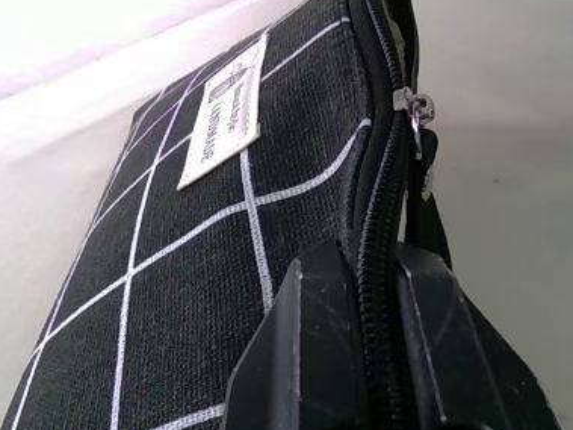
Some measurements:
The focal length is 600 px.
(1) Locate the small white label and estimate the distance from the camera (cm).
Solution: (224, 112), 16.7 centimeters
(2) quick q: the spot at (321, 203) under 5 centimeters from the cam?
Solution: nope
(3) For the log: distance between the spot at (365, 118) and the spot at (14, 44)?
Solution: It comes to 31.4 centimeters.
